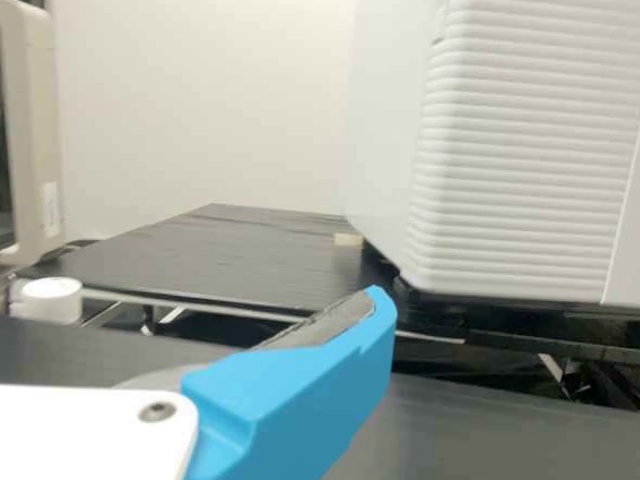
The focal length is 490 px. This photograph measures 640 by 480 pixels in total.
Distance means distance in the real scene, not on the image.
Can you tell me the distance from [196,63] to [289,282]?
33.34 inches

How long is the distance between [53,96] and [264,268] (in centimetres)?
25.2

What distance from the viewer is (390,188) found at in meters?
0.408

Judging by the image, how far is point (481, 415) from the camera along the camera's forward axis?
0.835ft

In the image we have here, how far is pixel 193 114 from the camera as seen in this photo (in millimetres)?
1170

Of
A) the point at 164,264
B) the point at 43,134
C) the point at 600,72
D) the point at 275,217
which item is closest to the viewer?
the point at 600,72

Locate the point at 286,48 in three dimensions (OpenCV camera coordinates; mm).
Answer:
(-76, -431, 1110)

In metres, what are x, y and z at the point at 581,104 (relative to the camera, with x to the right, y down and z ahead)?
(0.156, -0.081, 0.297)

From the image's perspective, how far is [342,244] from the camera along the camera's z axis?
688 mm

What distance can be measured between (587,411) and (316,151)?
940 millimetres

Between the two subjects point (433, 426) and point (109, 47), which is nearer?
point (433, 426)

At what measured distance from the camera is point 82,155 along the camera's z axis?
1230 millimetres

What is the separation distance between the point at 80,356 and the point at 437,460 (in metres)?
0.204

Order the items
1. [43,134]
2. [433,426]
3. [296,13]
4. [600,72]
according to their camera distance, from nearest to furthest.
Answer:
1. [433,426]
2. [600,72]
3. [43,134]
4. [296,13]

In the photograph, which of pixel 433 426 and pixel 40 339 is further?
pixel 40 339

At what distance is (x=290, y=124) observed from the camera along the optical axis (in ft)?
3.752

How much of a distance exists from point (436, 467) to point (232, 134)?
41.36 inches

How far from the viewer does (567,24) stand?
28.6cm

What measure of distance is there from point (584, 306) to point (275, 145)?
0.907 metres

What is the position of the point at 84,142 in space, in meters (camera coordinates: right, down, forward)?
(-0.587, -0.243, 1.222)

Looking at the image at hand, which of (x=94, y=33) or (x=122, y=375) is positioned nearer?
(x=122, y=375)

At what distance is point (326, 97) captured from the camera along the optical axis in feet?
3.677

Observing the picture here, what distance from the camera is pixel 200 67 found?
45.05 inches
